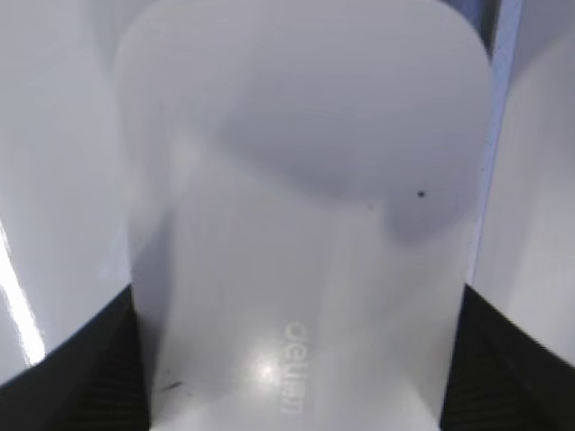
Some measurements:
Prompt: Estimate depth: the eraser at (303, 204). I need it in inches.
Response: Approx. 3.4 in

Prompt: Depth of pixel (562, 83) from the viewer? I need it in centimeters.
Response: Approx. 13.0 cm

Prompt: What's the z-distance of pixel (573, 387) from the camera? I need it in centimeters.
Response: Approx. 7.4 cm

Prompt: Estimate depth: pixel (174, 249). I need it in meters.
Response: Approx. 0.090 m

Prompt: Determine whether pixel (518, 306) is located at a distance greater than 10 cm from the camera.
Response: Yes

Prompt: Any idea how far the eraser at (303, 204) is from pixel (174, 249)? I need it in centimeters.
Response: Approx. 2.4 cm

